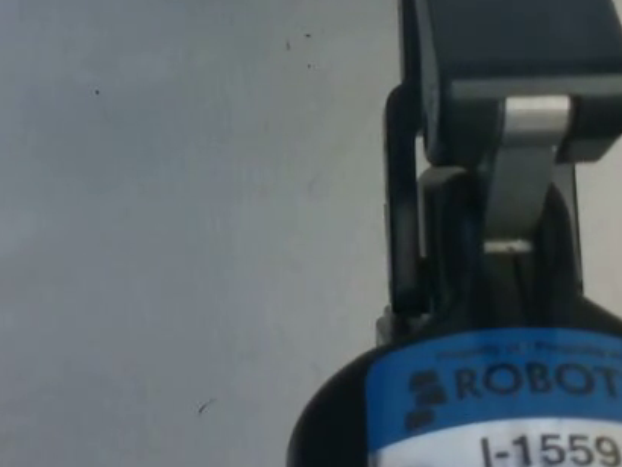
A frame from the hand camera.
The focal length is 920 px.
The depth of the surface at [534, 75] is 22.1 cm.
The depth of the surface at [311, 99] is 53.4 cm.
The depth of the white cloth at [96, 199] is 56.7 cm.
The depth of the surface at [113, 143] is 55.2 cm.
The depth of the surface at [248, 341] is 59.8 cm.
The depth of the surface at [167, 91] is 53.8 cm.
The distance from the camera to the surface at [285, 394] is 61.1 cm.
